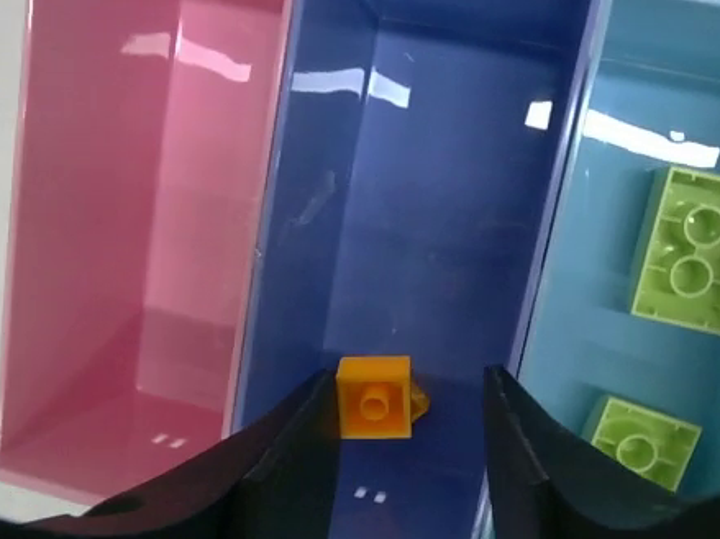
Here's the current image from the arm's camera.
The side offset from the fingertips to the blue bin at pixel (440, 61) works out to 0.008 m right.
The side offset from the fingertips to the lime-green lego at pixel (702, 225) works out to 0.089 m right.
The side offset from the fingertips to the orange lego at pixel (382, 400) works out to 0.006 m left.
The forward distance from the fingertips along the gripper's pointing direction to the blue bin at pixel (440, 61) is 0.126 m.
